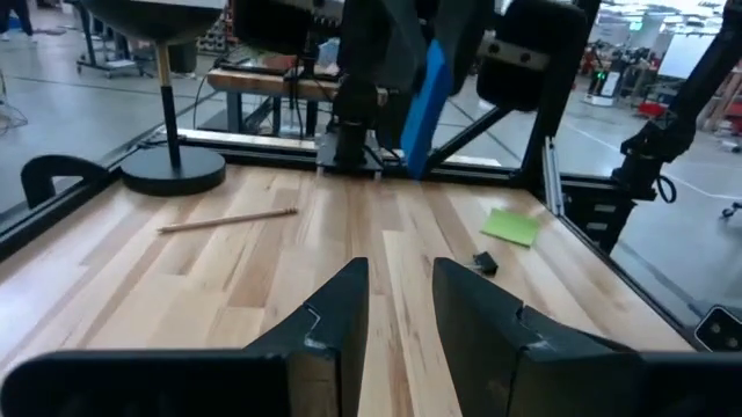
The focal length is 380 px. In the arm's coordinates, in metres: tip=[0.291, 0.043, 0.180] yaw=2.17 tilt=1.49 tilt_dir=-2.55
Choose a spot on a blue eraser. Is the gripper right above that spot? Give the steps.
Blue eraser: pixel (429, 97)
Where the gripper would land: below the picture
Gap right in the picture ~ 0.006 m
Gap up in the picture ~ 0.057 m
Picture right, in the arm's axes = (cos(yaw), sin(yaw)) = (cos(2.17), sin(2.17)) = (-0.564, 0.826)
Picture up, in the arm's axes = (-sin(yaw), cos(yaw)) = (-0.826, -0.564)
Move = gap right * picture right + gap up * picture up = 0.006 * (-0.564, 0.826) + 0.057 * (-0.826, -0.564) = (-0.050, -0.027) m
Target = tip + move = (0.291, 0.043) + (-0.050, -0.027) = (0.241, 0.016) m
Length of the move = sqrt((-0.050)**2 + (-0.027)**2) = 0.057 m
Lined up (within 0.02 m)? 0.057 >= 0.02, so no
